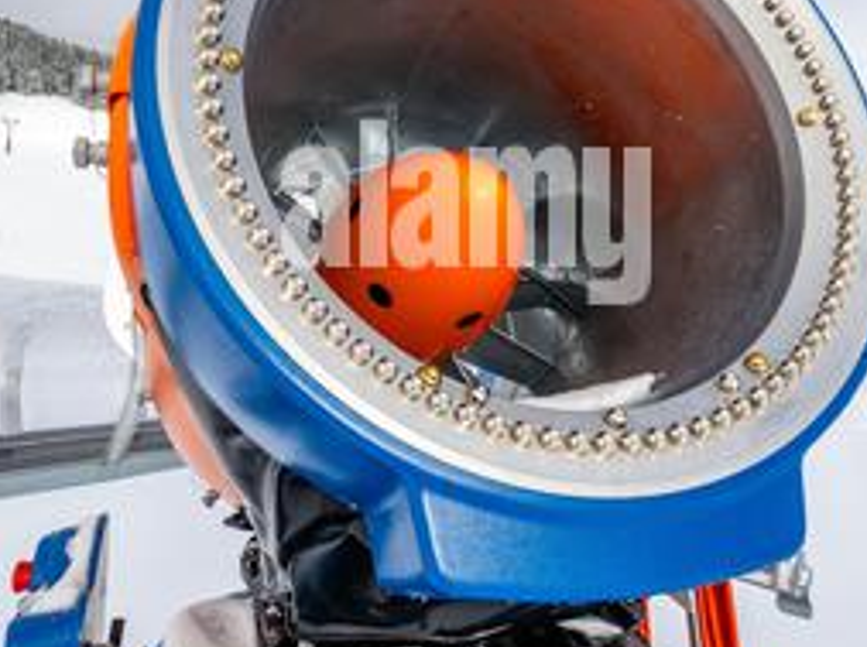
From where the picture was taken, the orange nozzle at column 426, row 251 is about 1.210m away.
The straight-line distance between the spot at column 618, row 433 and the orange nozzle at column 426, row 251 is 0.330m.
The spot at column 741, row 504 appears at a camera distance of 1.019m.
Relative to the camera, the spot at column 550, row 498 sits at a depth of 0.950m.
From the lens, the spot at column 618, row 433 is about 1.019m away.
Relative to the camera, the spot at column 502, row 546 sits at a depth of 0.948m.
The real-world distance between the spot at column 550, row 498 and the spot at column 741, row 504 is approximately 0.210m.
